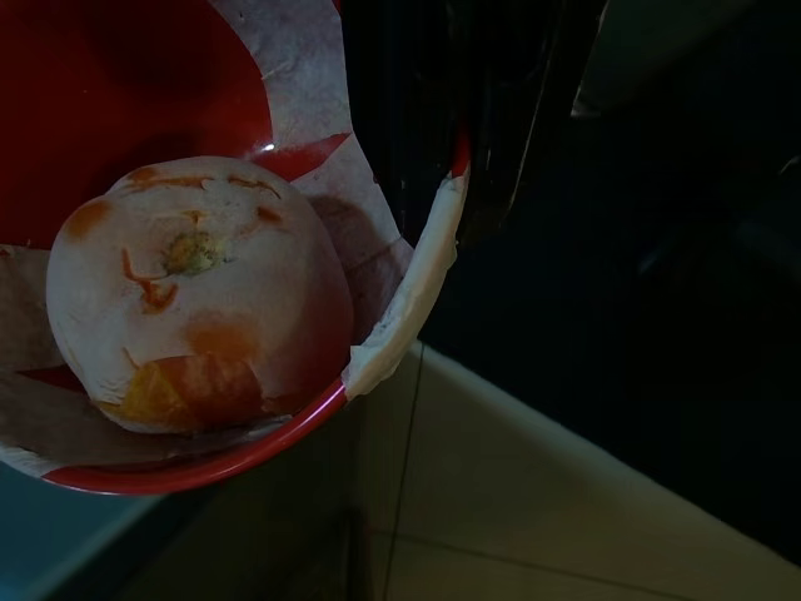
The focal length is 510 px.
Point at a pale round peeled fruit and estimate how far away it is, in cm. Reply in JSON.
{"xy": [199, 293], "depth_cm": 9.2}
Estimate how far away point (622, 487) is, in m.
0.863
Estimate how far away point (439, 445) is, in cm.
87.1
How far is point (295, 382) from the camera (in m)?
0.100
